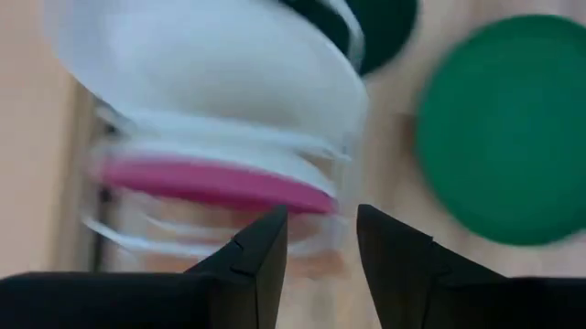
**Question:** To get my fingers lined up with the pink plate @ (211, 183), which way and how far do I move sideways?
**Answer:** left: 2.3 inches

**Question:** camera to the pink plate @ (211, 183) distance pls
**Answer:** 6.6 inches

